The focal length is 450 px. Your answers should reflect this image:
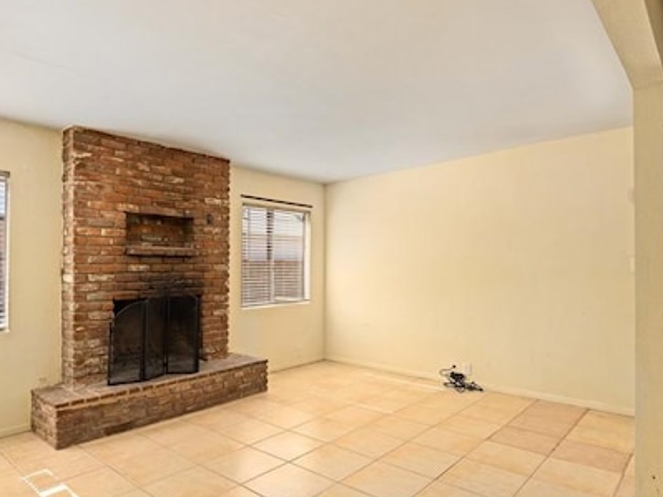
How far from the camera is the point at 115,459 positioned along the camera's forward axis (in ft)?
9.55

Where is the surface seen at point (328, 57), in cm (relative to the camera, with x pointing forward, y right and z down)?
(257, -3, -106)

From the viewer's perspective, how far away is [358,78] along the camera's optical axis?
113 inches

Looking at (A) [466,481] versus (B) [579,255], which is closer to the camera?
(A) [466,481]

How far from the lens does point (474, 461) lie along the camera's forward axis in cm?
302

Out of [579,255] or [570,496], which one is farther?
[579,255]

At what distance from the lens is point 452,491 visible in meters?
2.60

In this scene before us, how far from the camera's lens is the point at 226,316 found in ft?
15.8

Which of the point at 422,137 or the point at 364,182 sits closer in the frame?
the point at 422,137

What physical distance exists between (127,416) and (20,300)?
1.27 m

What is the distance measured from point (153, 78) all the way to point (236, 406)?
2.88 meters

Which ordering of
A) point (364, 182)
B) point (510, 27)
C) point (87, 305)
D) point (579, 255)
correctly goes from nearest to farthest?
1. point (510, 27)
2. point (87, 305)
3. point (579, 255)
4. point (364, 182)

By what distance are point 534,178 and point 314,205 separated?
9.00 ft

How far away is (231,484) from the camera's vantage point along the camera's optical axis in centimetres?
261

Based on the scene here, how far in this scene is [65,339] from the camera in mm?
3615

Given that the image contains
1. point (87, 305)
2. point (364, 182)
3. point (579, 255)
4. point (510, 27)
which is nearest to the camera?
point (510, 27)

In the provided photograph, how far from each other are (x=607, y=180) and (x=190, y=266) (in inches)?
156

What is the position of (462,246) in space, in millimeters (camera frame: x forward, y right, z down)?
(5000, 1412, -3)

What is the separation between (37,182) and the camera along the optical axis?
11.7 feet

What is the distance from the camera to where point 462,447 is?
3.24 meters

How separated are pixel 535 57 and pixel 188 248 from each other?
3.35m

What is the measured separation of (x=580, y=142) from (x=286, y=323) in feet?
12.2

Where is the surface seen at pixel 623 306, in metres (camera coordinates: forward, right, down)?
(4.06, 2.53, 0.52)
